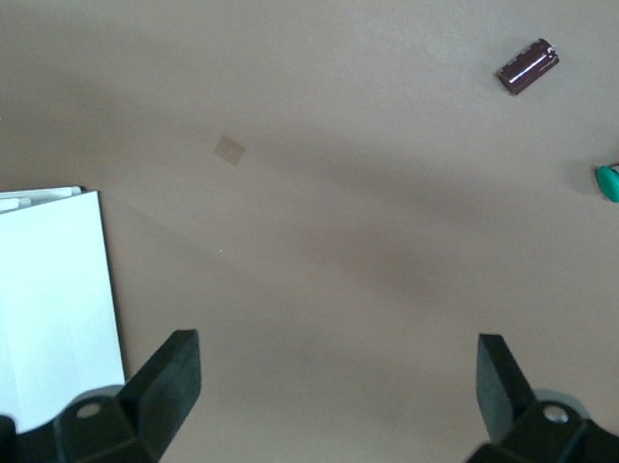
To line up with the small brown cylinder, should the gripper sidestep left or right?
Right.
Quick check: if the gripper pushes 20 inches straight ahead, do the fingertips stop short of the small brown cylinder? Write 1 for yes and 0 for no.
0
